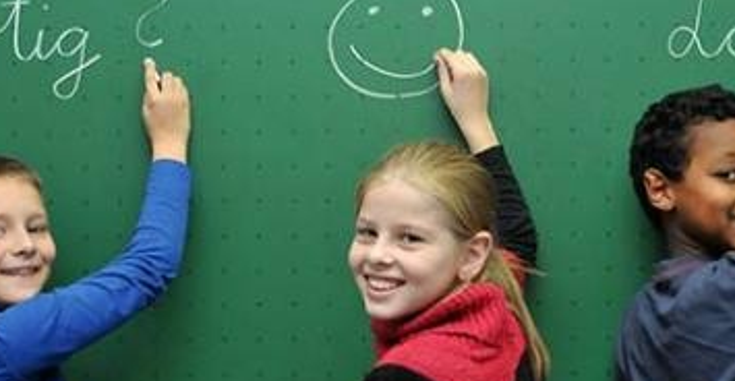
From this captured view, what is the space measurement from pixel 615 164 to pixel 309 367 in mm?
505

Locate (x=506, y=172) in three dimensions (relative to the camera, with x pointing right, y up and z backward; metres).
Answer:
(0.19, 0.02, -1.40)

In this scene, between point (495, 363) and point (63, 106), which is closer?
point (495, 363)

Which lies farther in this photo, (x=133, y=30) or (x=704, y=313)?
(x=133, y=30)

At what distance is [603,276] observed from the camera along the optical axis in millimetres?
1428

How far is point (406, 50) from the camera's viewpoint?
4.77 feet

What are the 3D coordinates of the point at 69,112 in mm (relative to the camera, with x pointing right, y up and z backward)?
(-412, 107, -1471)

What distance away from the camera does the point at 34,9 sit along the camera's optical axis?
1.48 m

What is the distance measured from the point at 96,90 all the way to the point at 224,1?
0.22 metres

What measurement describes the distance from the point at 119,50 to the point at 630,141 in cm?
72

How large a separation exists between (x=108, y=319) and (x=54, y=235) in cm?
20

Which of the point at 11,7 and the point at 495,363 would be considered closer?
the point at 495,363

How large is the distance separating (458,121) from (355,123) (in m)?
0.14

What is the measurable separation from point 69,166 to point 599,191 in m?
0.73

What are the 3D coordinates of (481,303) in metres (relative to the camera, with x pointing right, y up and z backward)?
(0.13, -0.13, -1.16)

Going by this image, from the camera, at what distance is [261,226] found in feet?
4.77

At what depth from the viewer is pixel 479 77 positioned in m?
1.42

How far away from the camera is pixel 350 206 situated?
1.45m

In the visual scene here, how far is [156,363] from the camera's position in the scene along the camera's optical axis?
57.0 inches

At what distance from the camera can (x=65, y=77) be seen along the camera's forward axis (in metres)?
1.47

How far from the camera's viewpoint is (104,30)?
4.84 feet
